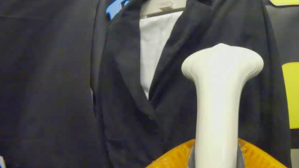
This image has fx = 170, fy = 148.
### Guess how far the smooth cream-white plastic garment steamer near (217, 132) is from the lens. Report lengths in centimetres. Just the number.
11.4

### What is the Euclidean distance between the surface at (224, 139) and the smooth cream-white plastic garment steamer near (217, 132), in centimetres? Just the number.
0.8

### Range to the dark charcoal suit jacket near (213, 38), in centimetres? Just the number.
25.8

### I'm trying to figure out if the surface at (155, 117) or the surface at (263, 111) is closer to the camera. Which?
surface at (263, 111)

